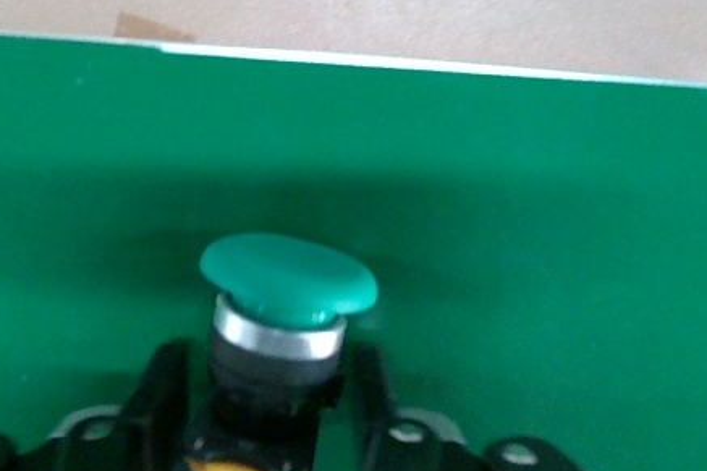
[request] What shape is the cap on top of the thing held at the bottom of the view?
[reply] It is a wide, rounded mushroom shape.
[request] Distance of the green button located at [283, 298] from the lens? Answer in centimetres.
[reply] 12.2
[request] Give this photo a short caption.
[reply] Push button between gripper fingers
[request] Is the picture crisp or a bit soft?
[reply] A bit soft and blurry
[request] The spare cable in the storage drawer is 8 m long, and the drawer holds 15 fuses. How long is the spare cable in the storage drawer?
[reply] The spare cable is 8 m long.
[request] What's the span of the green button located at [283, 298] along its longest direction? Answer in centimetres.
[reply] 3.8
